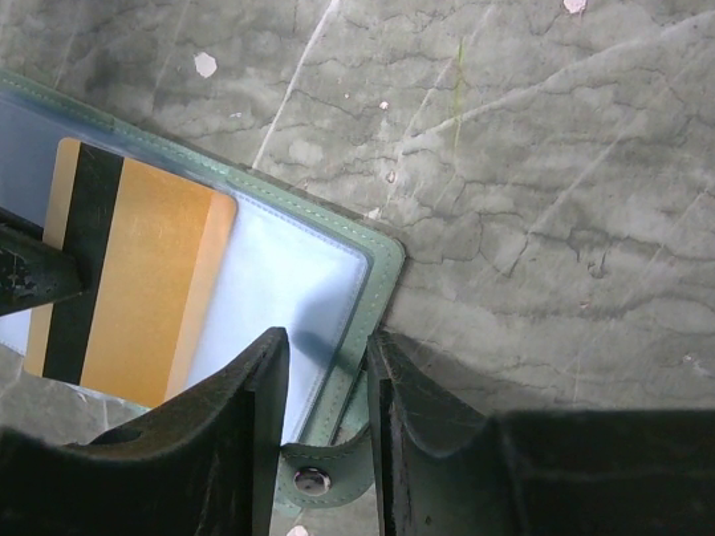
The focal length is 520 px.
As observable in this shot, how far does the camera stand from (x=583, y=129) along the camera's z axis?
12.0 centimetres

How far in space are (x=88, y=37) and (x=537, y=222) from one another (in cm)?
14.6

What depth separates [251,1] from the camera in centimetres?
14.0

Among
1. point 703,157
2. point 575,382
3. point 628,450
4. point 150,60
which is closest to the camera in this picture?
point 628,450

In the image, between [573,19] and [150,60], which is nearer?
[573,19]

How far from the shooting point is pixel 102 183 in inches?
6.02

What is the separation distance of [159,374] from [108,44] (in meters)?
0.107

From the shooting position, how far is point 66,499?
1.51 inches

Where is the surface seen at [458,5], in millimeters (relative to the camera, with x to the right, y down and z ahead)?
(24, -61, 123)

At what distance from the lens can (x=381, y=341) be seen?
0.430 feet

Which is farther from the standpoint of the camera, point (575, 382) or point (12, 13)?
point (12, 13)

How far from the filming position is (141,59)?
0.514 feet

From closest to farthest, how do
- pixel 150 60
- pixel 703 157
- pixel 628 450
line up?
pixel 628 450 < pixel 703 157 < pixel 150 60

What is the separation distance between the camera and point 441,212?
0.447 feet

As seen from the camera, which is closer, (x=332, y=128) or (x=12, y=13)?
(x=332, y=128)

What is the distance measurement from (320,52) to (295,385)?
0.099 meters

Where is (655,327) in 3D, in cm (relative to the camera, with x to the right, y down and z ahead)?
(7.1, 1.4, 12.5)

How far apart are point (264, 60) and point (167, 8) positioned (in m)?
0.035

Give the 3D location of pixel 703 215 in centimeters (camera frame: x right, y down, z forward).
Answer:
(7.6, -1.2, 11.6)

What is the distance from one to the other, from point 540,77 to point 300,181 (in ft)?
0.220

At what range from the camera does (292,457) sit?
0.131 m

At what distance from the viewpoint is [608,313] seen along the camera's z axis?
12.8 cm
